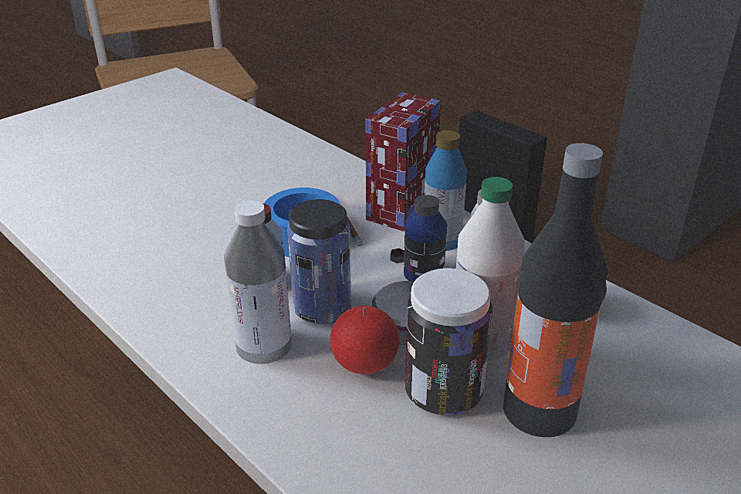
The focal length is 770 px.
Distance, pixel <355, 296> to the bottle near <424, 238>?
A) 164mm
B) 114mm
B)
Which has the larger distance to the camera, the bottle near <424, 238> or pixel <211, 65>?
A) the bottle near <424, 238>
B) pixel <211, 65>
B)
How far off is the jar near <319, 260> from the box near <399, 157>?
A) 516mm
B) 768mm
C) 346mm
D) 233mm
D)
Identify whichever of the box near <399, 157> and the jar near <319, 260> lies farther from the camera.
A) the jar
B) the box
B)
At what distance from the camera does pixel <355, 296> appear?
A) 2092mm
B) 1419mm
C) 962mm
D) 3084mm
C)
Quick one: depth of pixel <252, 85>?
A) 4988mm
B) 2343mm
B)
